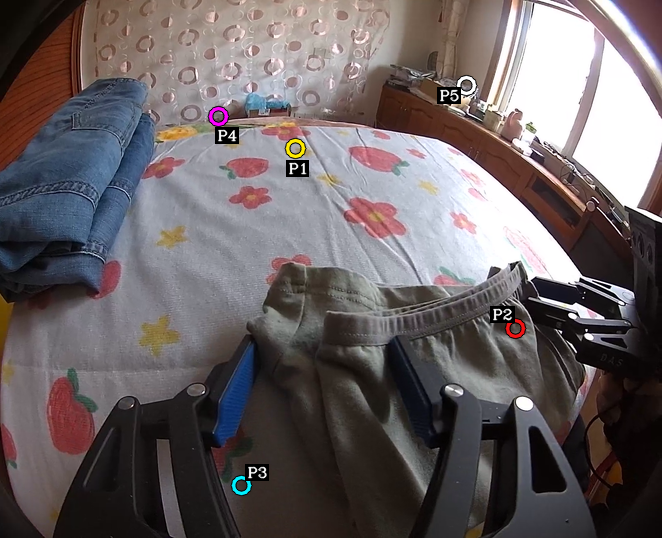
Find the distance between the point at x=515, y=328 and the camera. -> around 12.9 centimetres
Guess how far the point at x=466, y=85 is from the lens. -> around 129.3 centimetres
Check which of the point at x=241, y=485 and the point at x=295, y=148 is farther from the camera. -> the point at x=295, y=148
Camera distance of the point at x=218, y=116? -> around 152.2 centimetres
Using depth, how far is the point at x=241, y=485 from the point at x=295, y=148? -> around 30.7 centimetres
